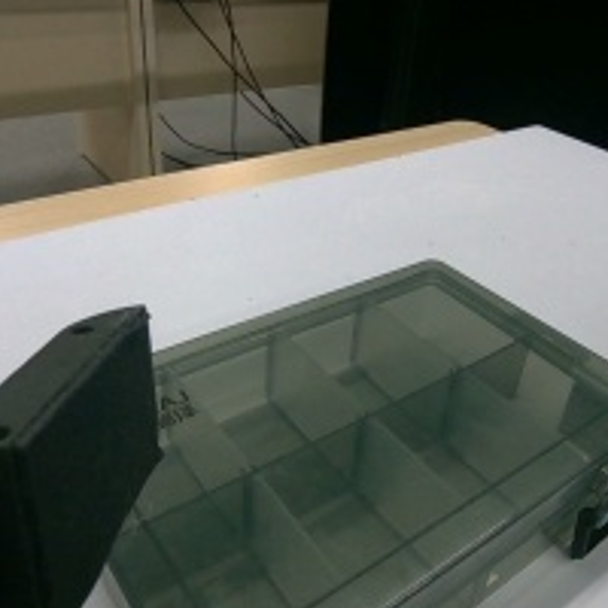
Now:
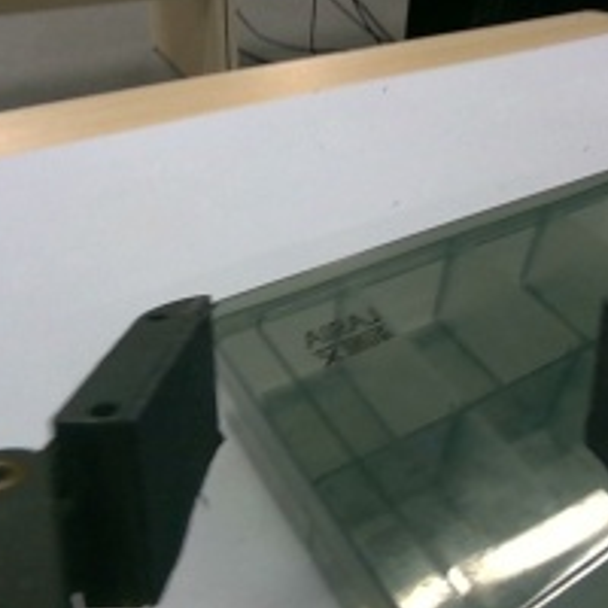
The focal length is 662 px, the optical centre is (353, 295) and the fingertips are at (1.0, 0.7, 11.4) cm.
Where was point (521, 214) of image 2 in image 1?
[342, 302]
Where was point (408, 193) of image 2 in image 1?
[262, 289]
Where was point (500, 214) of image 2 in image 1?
[322, 302]
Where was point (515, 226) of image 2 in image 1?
[336, 313]
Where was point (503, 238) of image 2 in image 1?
[325, 324]
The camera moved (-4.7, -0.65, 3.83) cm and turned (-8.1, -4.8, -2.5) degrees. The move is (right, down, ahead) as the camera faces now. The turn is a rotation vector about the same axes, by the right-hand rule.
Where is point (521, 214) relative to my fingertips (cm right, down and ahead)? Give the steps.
In image 1: (342, 302)
Lens distortion: small
Corrected for the turn = (342, 302) rotated by (8.1, 4.8, 2.5) degrees = (400, 209)
Disparity in x = 400 - 521 = -121 px
Pixels from centre = 400 - 353 = 47 px
Depth = (focal length * move right - pixels from centre * move ahead) / disparity = (662 * (-4.7) - 47 * 3.83) / (-121) = (-3111.4 - 180.01) / (-121) = -3291.41 / (-121) = 27.2 cm
Right of the camera = (x - centre x) * depth / focal length = (521 - 353) * 27.2 / 662 = 6.9 cm
Down from the camera = (y - centre y) * depth / focal length = (214 - 295) * 27.2 / 662 = -3.3 cm
From the fingertips = (right, down, depth) - fingertips = (6.9, -3.3, 27.2) - (1.0, 0.7, 11.4) = (5.9, -4.0, 15.8) cm
Would closing now pinch that exact spot? no
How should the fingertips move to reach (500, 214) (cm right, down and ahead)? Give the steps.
In image 1: (322, 302)
Lens distortion: small
Corrected for the turn = (322, 302) rotated by (8.1, 4.8, 2.5) degrees = (379, 208)
Disparity in x = 379 - 500 = -121 px
Pixels from centre = 379 - 353 = 26 px
Depth = (focal length * move right - pixels from centre * move ahead) / disparity = (662 * (-4.7) - 26 * 3.83) / (-121) = (-3111.4 - 99.58) / (-121) = -3210.98 / (-121) = 26.5 cm
Right of the camera = (x - centre x) * depth / focal length = (500 - 353) * 26.5 / 662 = 5.9 cm
Down from the camera = (y - centre y) * depth / focal length = (214 - 295) * 26.5 / 662 = -3.2 cm
From the fingertips = (right, down, depth) - fingertips = (5.9, -3.2, 26.5) - (1.0, 0.7, 11.4) = (4.9, -3.9, 15.1) cm
Would closing now pinch that exact spot? no
